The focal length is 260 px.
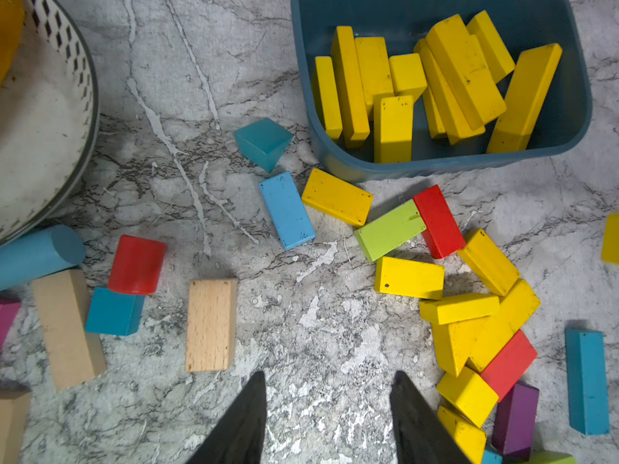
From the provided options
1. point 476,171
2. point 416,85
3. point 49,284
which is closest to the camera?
point 49,284

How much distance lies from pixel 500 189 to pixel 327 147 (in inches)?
7.89

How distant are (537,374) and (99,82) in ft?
1.511

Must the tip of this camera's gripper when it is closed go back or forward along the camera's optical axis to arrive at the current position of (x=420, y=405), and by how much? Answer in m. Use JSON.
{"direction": "back", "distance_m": 0.022}

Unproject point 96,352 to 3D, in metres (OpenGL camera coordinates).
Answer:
(-0.152, -0.081, -0.195)

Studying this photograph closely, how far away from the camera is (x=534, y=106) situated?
0.216 meters

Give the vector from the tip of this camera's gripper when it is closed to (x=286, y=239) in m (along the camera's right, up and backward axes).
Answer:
(-0.024, 0.046, -0.117)

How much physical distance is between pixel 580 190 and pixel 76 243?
473mm

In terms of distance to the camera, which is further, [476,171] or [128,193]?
[476,171]

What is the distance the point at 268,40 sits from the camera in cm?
24.3

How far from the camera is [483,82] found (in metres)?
0.211

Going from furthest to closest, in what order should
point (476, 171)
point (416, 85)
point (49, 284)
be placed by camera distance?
point (476, 171) > point (416, 85) > point (49, 284)

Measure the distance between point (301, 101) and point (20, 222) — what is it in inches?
8.58

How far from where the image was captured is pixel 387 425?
217 millimetres

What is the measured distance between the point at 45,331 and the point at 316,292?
7.49 inches

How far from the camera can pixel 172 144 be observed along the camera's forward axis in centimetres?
22.4

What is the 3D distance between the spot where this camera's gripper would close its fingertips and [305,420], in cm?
15.0

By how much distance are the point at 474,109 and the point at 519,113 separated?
53 mm

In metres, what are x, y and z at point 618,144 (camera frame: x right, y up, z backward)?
(0.355, 0.095, -0.277)

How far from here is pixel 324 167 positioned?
8.89 inches

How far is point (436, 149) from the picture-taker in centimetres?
24.7

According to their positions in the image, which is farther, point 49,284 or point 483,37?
point 483,37

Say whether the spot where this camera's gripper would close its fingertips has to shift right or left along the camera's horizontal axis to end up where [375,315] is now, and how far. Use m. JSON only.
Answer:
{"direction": "right", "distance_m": 0.054}

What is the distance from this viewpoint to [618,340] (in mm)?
251

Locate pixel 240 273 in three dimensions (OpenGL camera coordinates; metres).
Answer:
(-0.056, -0.033, -0.218)

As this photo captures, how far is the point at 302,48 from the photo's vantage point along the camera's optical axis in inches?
6.91
